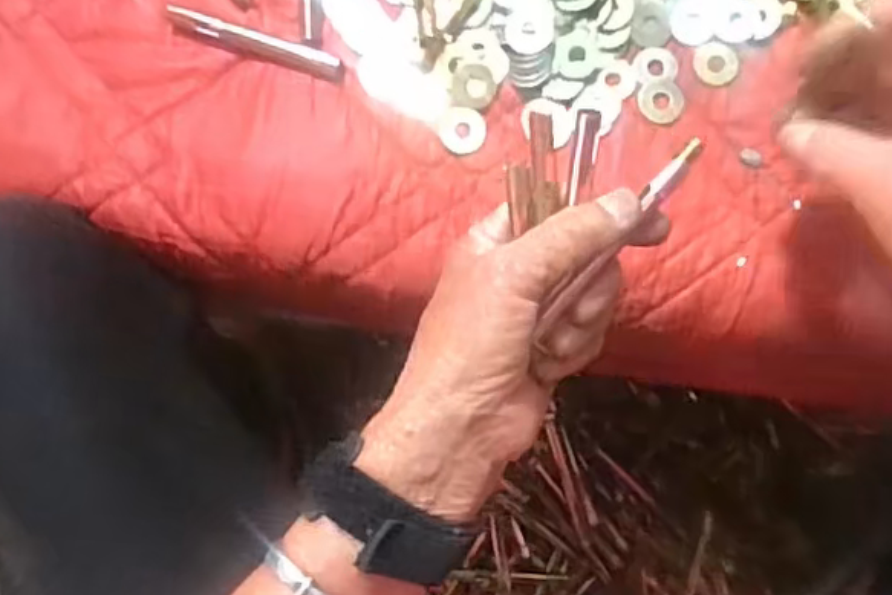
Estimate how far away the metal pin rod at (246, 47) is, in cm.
42.4
